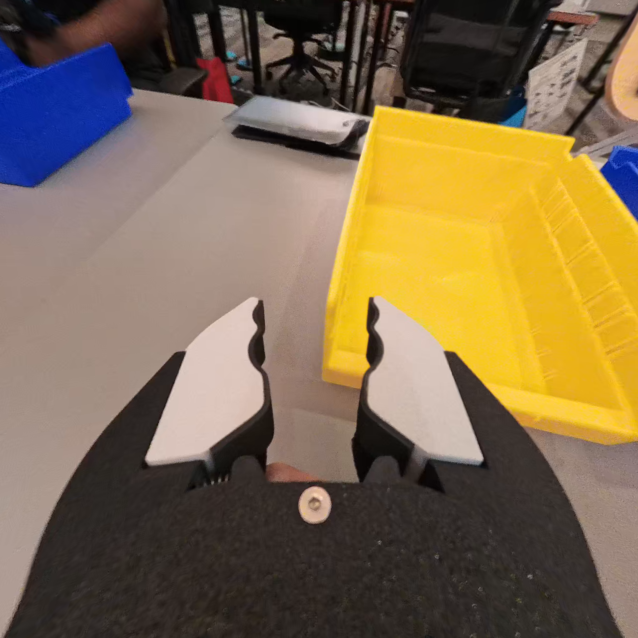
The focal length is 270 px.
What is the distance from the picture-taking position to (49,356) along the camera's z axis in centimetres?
21.8

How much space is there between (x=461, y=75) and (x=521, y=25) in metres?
0.234

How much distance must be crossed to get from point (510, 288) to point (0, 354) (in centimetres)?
47.8

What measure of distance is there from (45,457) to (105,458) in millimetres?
190

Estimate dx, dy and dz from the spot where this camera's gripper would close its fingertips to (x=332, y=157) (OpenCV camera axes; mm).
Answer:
(23, -249, 286)

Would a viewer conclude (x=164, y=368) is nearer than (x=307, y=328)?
Yes

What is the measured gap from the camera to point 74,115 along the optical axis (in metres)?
0.409

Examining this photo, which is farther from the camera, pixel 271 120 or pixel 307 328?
pixel 271 120

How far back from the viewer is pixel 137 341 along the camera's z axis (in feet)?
0.756

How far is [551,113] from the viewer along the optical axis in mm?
1795

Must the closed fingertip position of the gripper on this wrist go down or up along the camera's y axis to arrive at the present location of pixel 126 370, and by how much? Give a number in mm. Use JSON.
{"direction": "down", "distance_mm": 51}

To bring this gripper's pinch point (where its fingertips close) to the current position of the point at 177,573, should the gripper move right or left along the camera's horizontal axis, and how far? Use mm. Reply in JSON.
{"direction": "left", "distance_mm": 20}

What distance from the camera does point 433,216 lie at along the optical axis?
0.358m

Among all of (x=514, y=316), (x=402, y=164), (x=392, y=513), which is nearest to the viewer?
(x=392, y=513)

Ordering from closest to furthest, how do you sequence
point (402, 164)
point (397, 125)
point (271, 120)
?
point (397, 125) < point (402, 164) < point (271, 120)

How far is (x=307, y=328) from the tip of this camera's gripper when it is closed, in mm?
108

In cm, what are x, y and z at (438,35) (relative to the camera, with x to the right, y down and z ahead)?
(53.0, -126.1, 119.2)

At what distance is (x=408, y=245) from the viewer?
32.4 cm

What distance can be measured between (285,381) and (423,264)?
0.673ft

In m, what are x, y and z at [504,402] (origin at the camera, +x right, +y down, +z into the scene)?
(0.118, 0.053, 0.171)

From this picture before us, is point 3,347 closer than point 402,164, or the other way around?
point 3,347

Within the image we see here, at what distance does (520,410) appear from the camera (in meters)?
0.170

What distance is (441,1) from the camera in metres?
1.116

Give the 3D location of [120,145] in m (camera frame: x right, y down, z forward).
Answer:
(-0.338, -0.295, 0.455)

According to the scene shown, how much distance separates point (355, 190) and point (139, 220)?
0.268m

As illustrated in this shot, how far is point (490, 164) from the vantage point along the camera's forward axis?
12.08 inches

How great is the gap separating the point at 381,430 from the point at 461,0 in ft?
5.808
